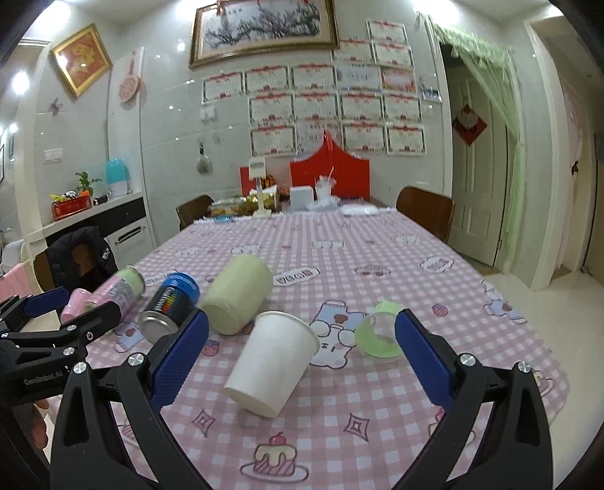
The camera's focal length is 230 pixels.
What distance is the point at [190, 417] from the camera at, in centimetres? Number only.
16.5
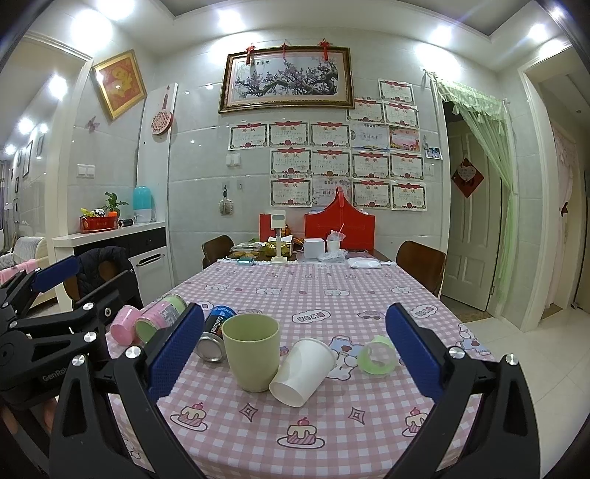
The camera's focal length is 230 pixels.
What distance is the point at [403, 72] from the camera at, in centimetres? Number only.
126.4
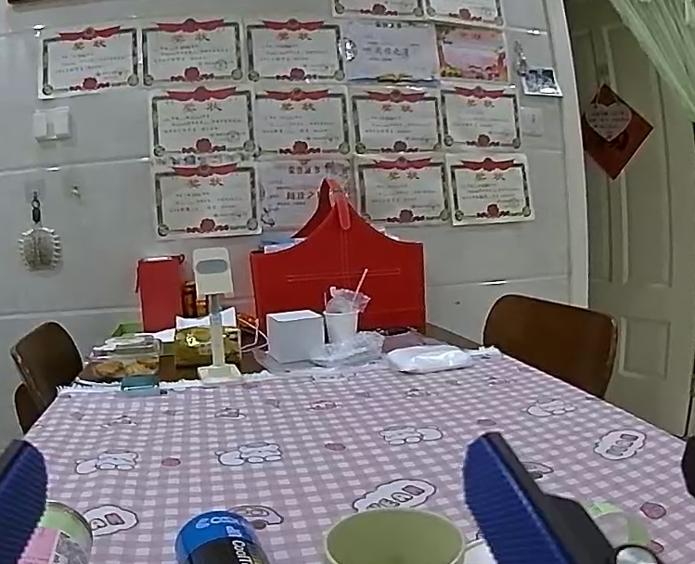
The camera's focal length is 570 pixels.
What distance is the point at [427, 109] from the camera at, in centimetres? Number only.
159.5
